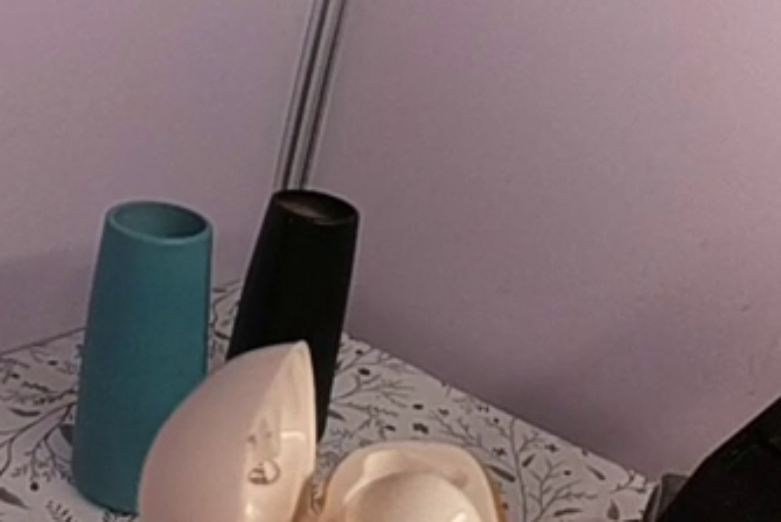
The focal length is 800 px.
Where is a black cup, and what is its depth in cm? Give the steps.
Location: (298, 286)
Edges: (242, 299), (345, 317)
Apparent size = sqrt((345 - 242)**2 + (317 - 299)**2) = 105 px
True size ~ 8.3 cm
Distance = focal length * true size / apparent size = 800 * 8.3 / 105 = 63.2 cm
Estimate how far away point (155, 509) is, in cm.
7.0
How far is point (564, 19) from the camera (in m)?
0.78
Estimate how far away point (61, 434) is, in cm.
58.5
